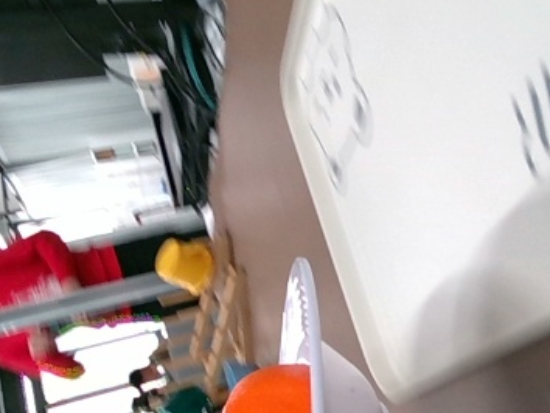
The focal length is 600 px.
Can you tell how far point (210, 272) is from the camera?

About 105.8cm

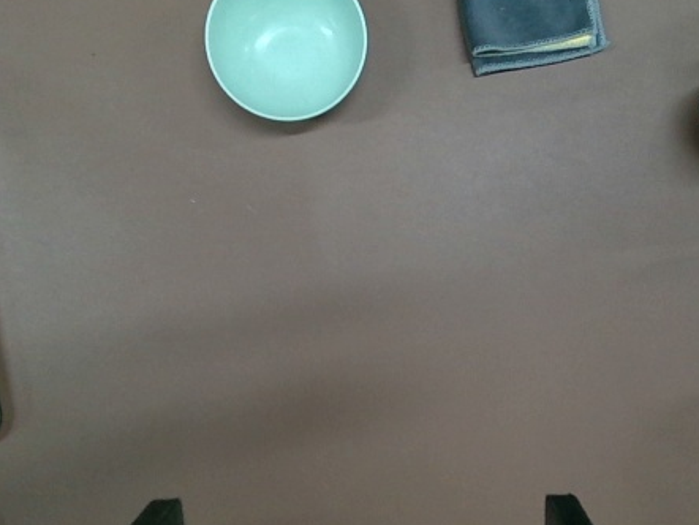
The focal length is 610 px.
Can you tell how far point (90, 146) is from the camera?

About 59.6cm

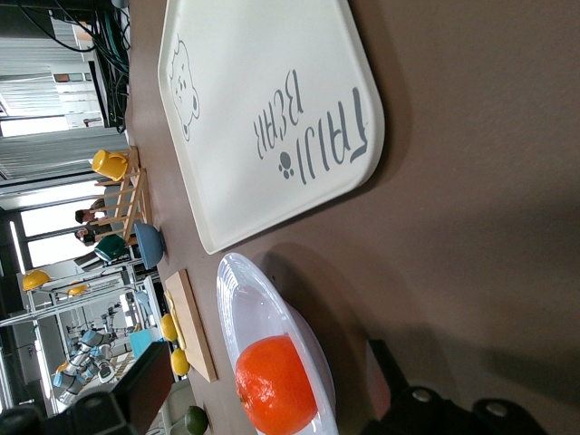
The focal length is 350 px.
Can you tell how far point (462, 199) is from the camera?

About 13.5cm

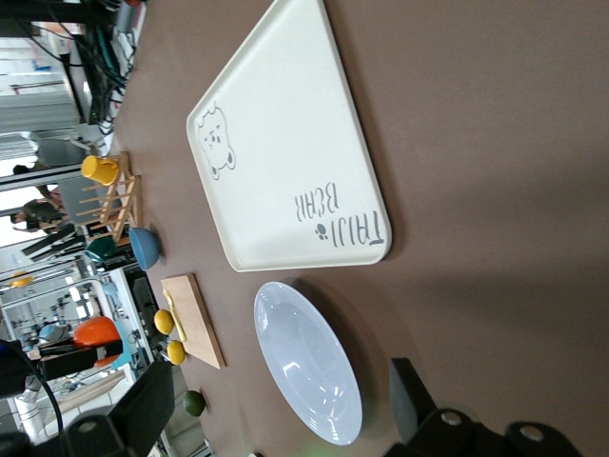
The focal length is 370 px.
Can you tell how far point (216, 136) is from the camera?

About 55.1cm

